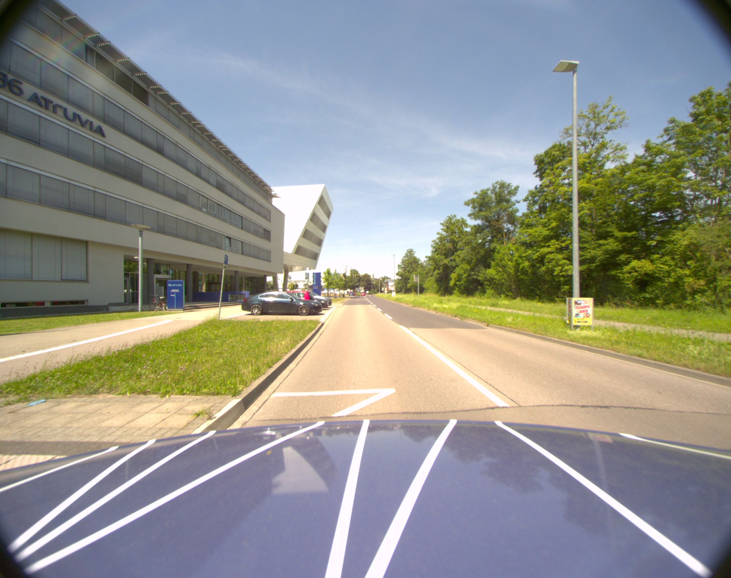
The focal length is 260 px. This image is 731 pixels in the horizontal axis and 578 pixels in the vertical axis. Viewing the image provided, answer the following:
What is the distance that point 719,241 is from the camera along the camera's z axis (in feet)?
35.6

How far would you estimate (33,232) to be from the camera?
14028mm

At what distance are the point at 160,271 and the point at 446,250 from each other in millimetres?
47289

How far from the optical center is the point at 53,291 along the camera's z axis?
15211 mm

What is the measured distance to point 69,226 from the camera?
50.7 ft

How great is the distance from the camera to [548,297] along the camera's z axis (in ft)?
79.4

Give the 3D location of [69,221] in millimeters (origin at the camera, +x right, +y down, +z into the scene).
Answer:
(-17879, -4197, 15430)

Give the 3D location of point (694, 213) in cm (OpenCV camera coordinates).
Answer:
(1992, -476, 1560)

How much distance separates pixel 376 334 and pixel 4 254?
2019 cm

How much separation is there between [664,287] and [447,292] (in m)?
40.8

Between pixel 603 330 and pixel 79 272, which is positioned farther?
pixel 79 272

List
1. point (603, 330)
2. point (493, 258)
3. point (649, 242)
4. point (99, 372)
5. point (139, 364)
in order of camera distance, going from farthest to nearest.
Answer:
point (493, 258)
point (649, 242)
point (603, 330)
point (139, 364)
point (99, 372)

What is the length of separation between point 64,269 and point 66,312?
261cm

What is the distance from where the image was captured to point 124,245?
1837cm

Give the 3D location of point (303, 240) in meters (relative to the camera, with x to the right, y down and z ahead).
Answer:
(-14.32, -11.41, 57.61)

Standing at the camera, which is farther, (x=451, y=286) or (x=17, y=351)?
(x=451, y=286)

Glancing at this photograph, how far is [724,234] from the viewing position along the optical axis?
10.6m

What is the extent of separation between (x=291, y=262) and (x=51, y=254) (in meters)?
42.5

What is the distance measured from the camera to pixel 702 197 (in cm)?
1641

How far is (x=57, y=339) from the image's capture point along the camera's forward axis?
797 cm

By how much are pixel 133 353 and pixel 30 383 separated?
1.48 m

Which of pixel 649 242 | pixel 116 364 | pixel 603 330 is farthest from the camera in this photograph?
pixel 649 242

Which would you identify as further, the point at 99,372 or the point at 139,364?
the point at 139,364
